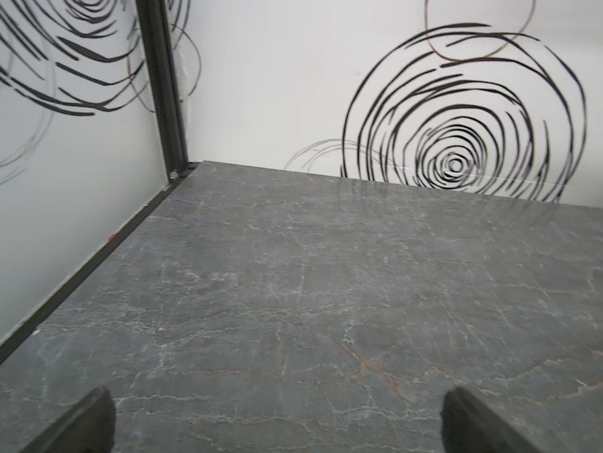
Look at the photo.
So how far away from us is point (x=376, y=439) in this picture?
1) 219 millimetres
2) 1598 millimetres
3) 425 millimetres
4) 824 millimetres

1)

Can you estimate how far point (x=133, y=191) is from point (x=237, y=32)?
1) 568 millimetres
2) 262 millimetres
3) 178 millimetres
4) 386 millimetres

2)

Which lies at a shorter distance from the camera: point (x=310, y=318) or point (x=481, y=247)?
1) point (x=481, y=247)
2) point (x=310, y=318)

2)

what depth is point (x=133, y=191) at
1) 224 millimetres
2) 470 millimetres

2)

